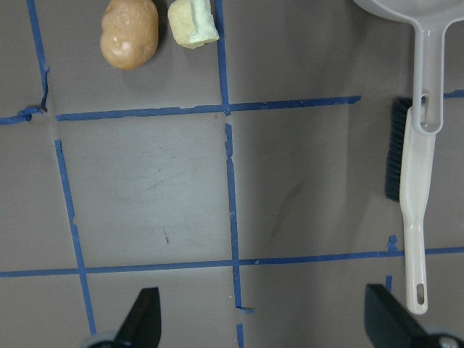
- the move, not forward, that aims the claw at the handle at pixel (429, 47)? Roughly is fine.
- Right 21 cm, then up 18 cm.
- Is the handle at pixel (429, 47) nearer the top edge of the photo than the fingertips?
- Yes.
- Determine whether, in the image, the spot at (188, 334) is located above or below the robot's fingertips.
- Below.
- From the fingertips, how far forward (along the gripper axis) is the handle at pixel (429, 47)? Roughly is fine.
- 24 cm.
